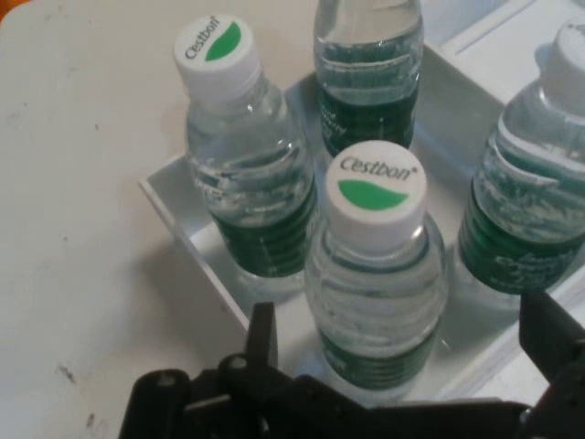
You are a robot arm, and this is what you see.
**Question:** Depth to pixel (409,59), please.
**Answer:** approximately 308 millimetres

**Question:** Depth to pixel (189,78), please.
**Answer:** approximately 228 millimetres

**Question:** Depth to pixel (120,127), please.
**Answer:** approximately 506 millimetres

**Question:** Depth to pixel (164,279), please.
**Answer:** approximately 414 millimetres

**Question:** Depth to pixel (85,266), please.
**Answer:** approximately 432 millimetres

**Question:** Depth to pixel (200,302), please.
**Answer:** approximately 398 millimetres

